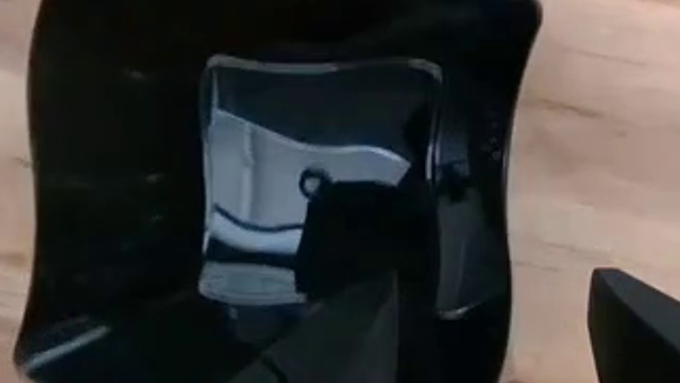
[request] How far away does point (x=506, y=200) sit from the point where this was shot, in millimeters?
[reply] around 142mm
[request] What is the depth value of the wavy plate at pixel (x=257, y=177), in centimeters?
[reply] around 15.5cm
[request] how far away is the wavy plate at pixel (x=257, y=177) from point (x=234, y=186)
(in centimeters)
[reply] around 0.6cm
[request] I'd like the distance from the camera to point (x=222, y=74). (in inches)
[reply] around 6.1in
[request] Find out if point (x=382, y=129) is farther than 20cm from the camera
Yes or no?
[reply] no
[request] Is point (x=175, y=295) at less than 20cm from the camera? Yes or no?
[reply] yes
